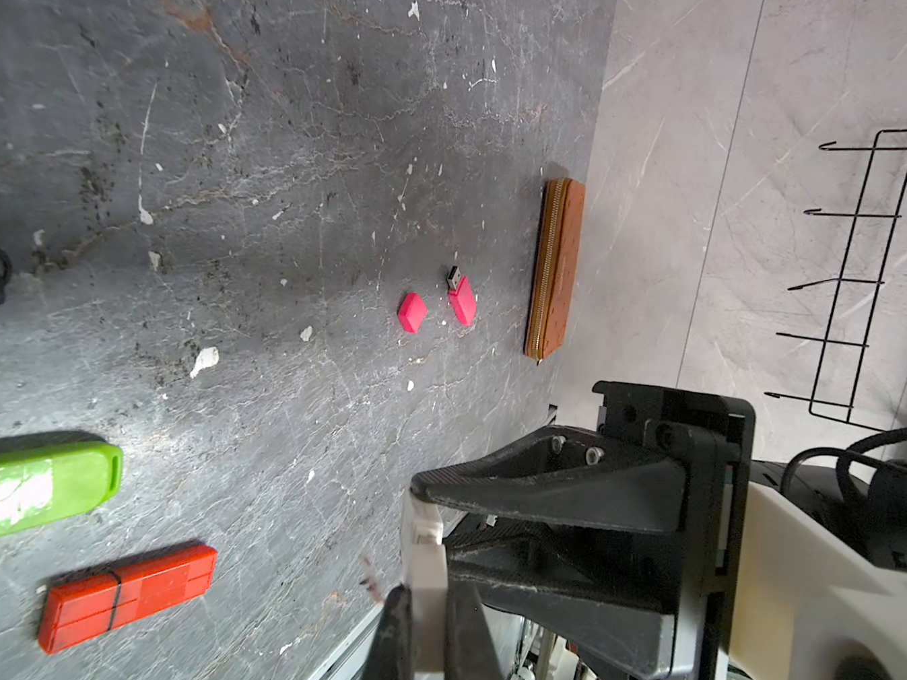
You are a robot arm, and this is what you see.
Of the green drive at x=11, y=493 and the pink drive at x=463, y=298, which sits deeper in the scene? the pink drive
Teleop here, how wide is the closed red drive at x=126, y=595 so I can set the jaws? around 2 centimetres
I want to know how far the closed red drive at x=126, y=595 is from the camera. around 15 centimetres
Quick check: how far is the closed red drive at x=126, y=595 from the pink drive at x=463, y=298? around 26 centimetres
